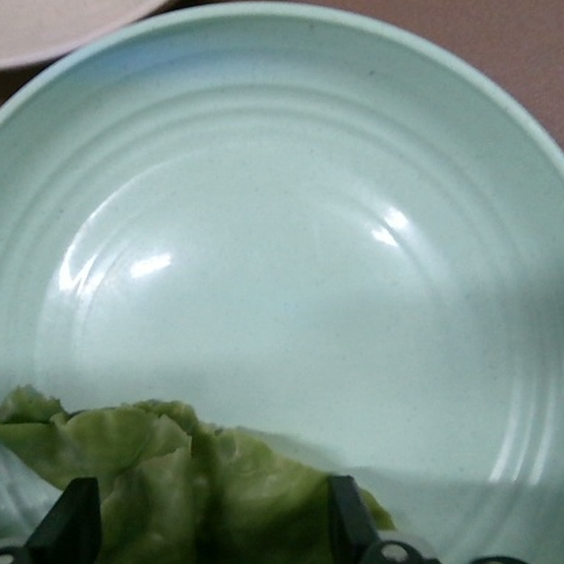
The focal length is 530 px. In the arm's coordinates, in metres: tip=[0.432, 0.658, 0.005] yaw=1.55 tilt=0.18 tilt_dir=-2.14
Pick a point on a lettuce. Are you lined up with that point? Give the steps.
Lettuce: pixel (198, 504)
Going straight down, the gripper lands at: (214, 493)
Offset right in the image ≈ -0.001 m
Offset up in the image ≈ 0.004 m
Image right, in the arm's axes = (cos(yaw), sin(yaw)) = (cos(1.55), sin(1.55)) = (0.021, 1.000)
Image up, in the arm's axes = (-sin(yaw), cos(yaw)) = (-1.000, 0.021)
Move = offset right × image right + offset up × image up = -0.001 × (0.021, 1.000) + 0.004 × (-1.000, 0.021) = (-0.004, -0.001) m
Target = tip + move = (0.432, 0.658) + (-0.004, -0.001) = (0.428, 0.657) m
Length of the move = √((-0.004)² + (-0.001)²) = 0.004 m
Lined up (within 0.02 m)? 0.004 < 0.02, so yes
